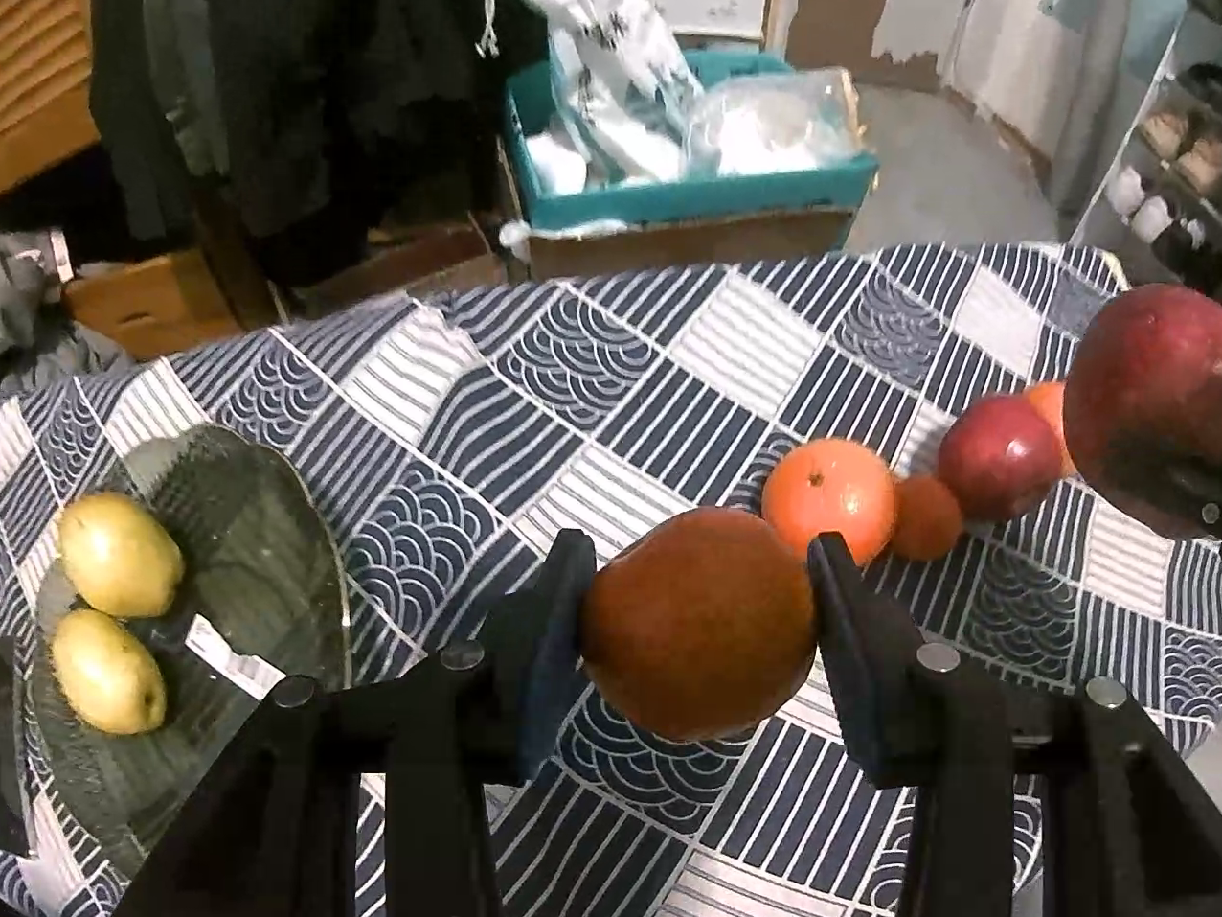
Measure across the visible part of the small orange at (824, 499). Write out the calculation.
Actual size ≈ 6.3 cm
Edges: (762, 494), (896, 505)
Size in the image = √((896 − 762)² + (505 − 494)²) = 134 px
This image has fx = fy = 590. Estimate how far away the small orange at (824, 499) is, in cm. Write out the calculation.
Depth = focal length × actual size / size in the image = 590 × 6.3 / 134 = 27.7 cm
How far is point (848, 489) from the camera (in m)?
0.257
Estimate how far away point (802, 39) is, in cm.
149.0
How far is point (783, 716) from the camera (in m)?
0.238
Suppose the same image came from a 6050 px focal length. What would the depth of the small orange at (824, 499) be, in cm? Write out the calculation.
Depth = focal length × actual size / size in the image = 6050 × 6.3 / 134 = 284.4 cm
